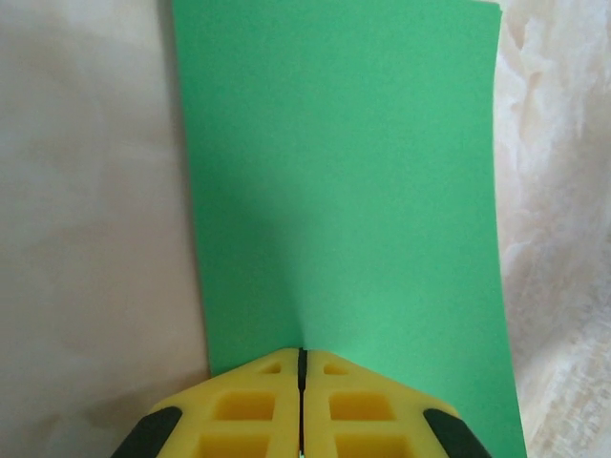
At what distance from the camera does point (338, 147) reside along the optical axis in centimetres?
8.4

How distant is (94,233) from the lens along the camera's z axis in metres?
0.060

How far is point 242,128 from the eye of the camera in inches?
2.72

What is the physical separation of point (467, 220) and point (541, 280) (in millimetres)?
89

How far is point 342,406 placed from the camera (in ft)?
0.239

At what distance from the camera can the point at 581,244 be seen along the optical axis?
0.199 metres

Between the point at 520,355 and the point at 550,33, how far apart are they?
0.485ft

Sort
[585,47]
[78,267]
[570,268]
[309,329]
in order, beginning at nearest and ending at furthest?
[78,267]
[309,329]
[585,47]
[570,268]

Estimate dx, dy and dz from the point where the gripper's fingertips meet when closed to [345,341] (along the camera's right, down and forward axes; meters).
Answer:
(0.011, -0.005, 0.006)

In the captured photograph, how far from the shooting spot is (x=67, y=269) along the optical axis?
2.32 inches

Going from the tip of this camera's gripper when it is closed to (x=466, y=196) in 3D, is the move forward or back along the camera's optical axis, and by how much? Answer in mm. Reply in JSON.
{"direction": "forward", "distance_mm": 24}

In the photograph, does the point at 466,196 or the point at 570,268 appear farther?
the point at 570,268

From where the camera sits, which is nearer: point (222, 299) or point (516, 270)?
point (222, 299)

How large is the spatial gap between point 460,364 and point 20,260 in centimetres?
13.9

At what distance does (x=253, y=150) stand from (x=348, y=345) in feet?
0.195

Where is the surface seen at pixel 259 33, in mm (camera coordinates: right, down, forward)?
(-7, -35, 66)

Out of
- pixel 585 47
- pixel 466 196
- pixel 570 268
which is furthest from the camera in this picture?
pixel 570 268

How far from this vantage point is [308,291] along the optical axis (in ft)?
0.291

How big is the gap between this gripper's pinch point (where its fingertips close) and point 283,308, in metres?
0.019

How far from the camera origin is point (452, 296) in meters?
0.126

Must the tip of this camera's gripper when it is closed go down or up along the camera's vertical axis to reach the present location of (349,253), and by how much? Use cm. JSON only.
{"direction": "up", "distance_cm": 2.9}

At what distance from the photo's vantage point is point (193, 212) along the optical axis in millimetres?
68

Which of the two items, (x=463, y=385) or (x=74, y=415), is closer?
(x=74, y=415)

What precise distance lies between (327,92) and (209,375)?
6.5 centimetres

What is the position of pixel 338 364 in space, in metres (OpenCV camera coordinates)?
(0.009, 0.029, 0.082)

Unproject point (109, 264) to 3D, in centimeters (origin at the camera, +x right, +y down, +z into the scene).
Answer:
(-3.2, 0.5, 6.2)

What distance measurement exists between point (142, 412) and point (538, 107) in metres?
0.153
